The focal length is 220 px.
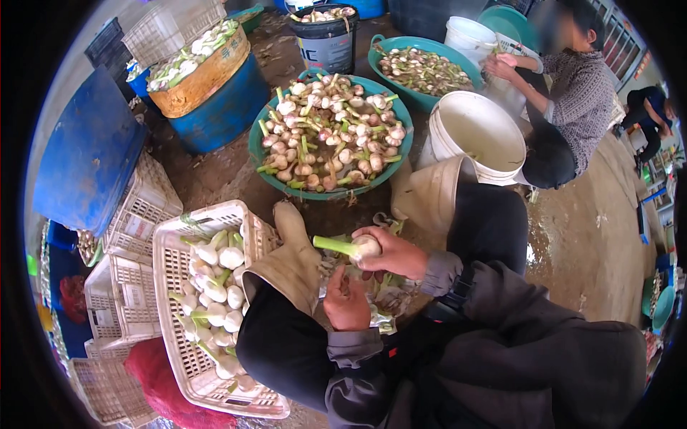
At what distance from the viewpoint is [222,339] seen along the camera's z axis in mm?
393

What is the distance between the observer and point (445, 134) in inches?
18.46

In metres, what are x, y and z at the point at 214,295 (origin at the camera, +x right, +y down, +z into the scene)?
(-0.338, 0.182, 0.410)

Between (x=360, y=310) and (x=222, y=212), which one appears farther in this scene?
(x=222, y=212)

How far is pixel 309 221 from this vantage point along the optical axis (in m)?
0.707

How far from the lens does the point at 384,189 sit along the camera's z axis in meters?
0.724

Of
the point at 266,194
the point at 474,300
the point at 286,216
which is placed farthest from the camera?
the point at 266,194

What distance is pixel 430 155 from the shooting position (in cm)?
58.4

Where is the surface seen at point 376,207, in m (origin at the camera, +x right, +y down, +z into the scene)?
(0.061, -0.032, 0.714)

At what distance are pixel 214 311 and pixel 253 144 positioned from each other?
1.690ft

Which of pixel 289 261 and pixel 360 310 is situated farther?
pixel 289 261

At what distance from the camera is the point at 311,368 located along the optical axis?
0.271 m

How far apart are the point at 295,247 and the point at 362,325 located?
13.13 inches

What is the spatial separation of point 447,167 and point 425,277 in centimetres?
26.8

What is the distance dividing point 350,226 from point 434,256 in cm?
40.8

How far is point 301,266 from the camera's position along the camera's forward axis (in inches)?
20.32

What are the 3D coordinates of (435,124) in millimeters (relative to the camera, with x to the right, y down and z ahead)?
(197, -237, 498)

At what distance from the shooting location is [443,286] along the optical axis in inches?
12.00

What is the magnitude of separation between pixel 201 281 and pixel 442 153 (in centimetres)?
68.8

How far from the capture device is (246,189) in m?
0.737

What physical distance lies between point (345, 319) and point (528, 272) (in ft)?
2.620

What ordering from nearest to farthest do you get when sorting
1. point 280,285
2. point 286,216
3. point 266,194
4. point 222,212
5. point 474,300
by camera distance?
point 474,300 < point 280,285 < point 222,212 < point 286,216 < point 266,194

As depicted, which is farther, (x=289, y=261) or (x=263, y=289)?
(x=289, y=261)
